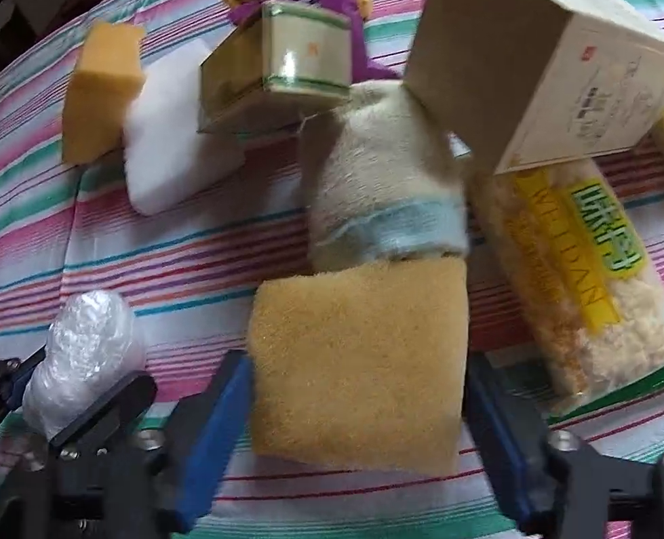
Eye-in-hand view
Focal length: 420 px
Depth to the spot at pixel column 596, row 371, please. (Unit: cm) Around 10.3cm.
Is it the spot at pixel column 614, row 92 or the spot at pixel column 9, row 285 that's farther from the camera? The spot at pixel column 9, row 285.
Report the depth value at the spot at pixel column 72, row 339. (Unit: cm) Around 14.1cm.
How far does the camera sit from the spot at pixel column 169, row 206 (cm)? Around 18.6cm.
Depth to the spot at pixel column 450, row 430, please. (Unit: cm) Around 9.5cm.
